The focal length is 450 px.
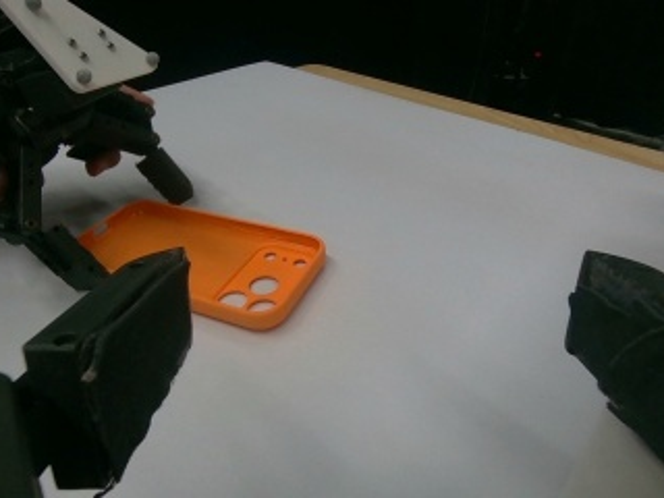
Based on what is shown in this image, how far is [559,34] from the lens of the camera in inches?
64.46

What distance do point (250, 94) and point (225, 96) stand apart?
0.030m

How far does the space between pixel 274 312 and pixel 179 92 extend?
1.381 feet

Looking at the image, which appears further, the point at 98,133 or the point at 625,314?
the point at 98,133

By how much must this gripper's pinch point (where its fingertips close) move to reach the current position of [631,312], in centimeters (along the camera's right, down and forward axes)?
(4.0, 0.4, -3.9)

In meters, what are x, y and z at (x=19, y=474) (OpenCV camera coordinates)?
(-0.033, 0.024, 0.047)

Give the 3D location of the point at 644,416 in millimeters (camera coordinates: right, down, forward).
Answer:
(51, 27, 72)

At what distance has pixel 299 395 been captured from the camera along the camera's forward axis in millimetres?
201

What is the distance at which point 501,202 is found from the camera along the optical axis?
331 millimetres

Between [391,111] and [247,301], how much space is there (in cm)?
32.2

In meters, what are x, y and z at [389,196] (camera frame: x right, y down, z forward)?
(0.043, -0.040, 0.341)

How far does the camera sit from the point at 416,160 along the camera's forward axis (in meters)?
0.391

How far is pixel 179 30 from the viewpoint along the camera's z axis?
1.149 meters

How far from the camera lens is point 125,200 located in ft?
1.123

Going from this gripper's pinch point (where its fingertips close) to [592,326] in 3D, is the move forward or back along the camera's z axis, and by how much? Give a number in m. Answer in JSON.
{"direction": "back", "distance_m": 0.029}

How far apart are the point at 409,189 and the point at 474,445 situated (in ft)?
0.687

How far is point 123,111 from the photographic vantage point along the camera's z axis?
0.295 meters

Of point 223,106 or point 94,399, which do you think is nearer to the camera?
point 94,399

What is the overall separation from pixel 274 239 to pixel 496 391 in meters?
0.157

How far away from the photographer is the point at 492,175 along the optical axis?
366mm

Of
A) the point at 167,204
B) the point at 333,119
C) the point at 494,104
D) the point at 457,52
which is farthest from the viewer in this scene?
the point at 494,104

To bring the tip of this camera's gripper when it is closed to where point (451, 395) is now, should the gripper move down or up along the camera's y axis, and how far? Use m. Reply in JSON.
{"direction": "down", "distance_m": 0.058}

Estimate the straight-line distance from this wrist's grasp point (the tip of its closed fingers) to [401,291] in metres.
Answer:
0.147

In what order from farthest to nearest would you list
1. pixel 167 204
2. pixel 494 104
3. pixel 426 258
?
1. pixel 494 104
2. pixel 167 204
3. pixel 426 258

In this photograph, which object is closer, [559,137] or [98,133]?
[98,133]

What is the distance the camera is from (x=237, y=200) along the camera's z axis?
340mm

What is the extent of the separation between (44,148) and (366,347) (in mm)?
204
